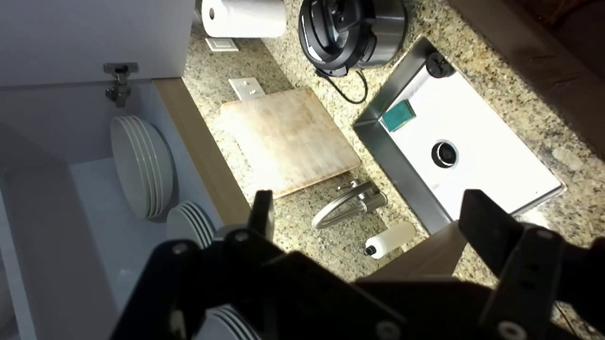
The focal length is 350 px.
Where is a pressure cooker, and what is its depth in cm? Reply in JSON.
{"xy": [351, 29], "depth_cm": 83.1}
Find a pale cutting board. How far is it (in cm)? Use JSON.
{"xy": [297, 149], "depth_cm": 114.2}
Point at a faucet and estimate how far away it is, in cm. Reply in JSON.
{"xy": [362, 190], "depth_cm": 88.6}
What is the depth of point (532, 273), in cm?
9.1
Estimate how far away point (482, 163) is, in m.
1.054
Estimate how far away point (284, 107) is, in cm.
122.4
